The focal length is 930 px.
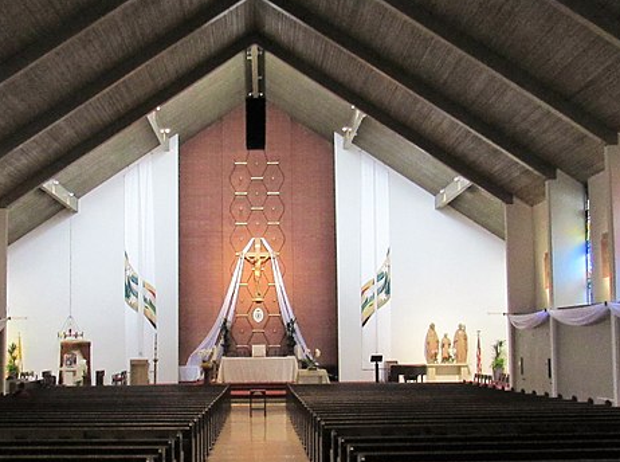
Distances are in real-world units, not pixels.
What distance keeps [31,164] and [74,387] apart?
4.44m

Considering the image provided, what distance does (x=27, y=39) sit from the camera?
12687mm

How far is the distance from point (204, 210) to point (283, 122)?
315cm

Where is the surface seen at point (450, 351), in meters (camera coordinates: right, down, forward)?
(3.44, 2.96, 23.12)

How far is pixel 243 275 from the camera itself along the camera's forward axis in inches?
960

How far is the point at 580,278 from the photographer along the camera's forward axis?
16.5 m

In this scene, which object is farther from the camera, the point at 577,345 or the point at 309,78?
the point at 309,78

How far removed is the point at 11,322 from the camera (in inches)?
894

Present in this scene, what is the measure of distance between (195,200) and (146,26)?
10.5 meters

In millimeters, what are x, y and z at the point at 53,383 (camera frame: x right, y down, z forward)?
(-5710, 3384, 20341)

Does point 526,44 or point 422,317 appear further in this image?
point 422,317

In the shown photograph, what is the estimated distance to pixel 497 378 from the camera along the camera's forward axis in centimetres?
2246

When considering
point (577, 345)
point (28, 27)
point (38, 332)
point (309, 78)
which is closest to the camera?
point (28, 27)

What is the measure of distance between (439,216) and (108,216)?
27.6 feet

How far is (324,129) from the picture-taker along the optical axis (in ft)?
80.2

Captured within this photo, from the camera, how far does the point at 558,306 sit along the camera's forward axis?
54.3 ft

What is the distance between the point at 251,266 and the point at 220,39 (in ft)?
26.3

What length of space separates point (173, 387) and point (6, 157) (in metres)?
5.38

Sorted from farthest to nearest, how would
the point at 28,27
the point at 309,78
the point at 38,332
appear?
the point at 38,332 > the point at 309,78 > the point at 28,27

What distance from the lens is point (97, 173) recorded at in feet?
74.1

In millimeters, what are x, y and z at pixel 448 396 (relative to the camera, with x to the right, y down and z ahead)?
(1951, 2336, 13215)

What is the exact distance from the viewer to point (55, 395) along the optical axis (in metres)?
14.7

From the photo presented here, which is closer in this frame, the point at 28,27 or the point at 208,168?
the point at 28,27
